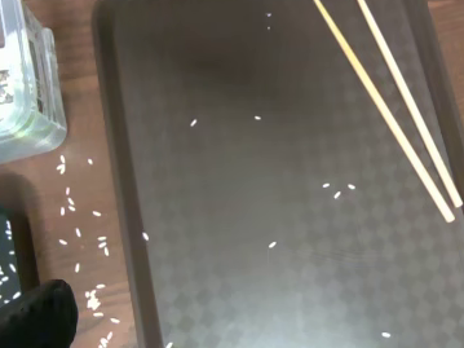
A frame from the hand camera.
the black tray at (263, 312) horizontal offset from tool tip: 10 millimeters to the left.
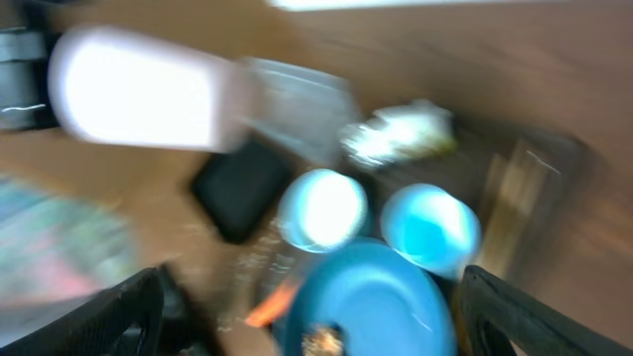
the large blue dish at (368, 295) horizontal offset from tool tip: 67 millimeters to the right.
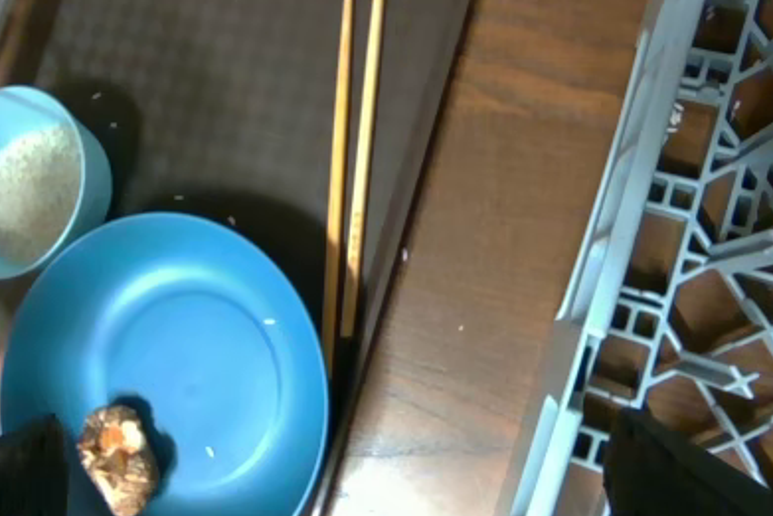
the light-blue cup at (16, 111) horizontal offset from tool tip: 217 millimeters to the left.
